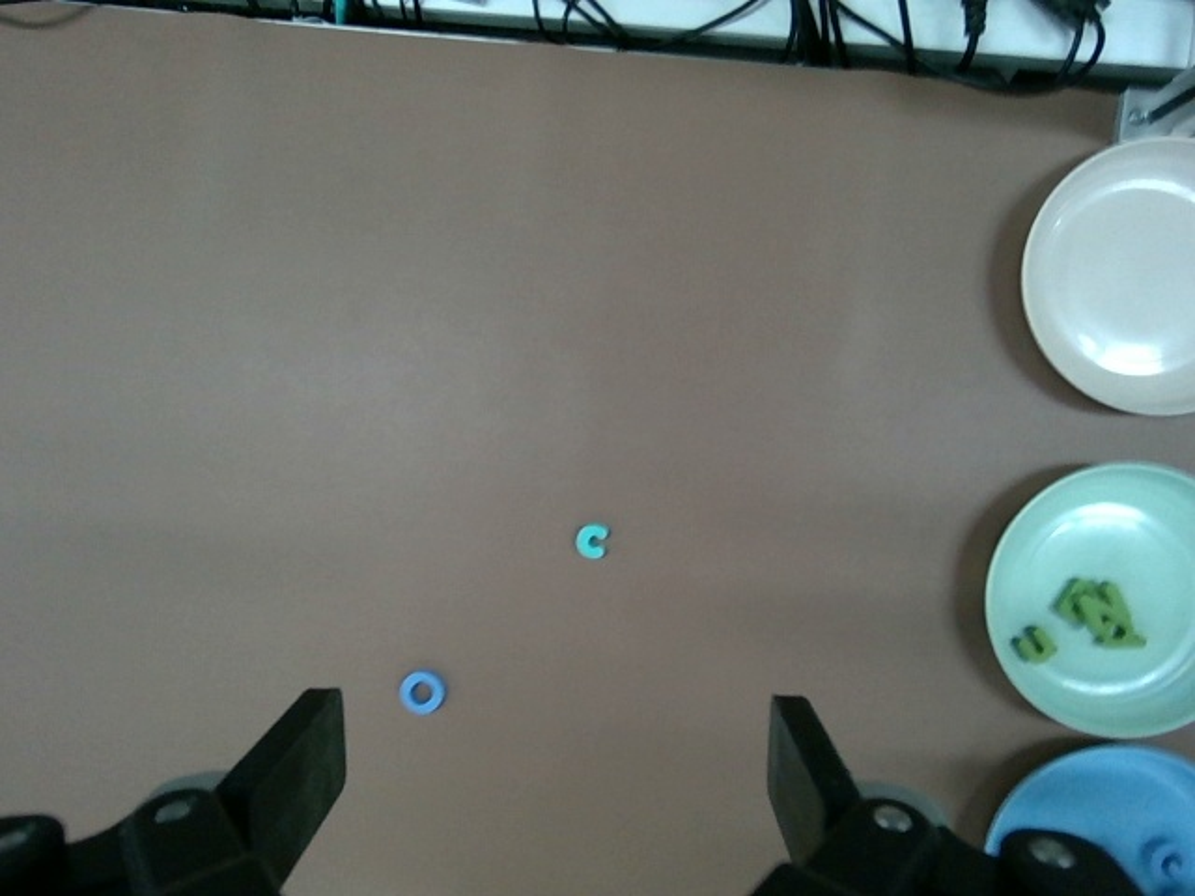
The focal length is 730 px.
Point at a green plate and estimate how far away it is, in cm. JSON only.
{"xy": [1113, 521], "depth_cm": 53.4}
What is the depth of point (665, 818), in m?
0.555
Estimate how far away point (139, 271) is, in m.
0.561
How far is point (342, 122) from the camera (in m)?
0.554
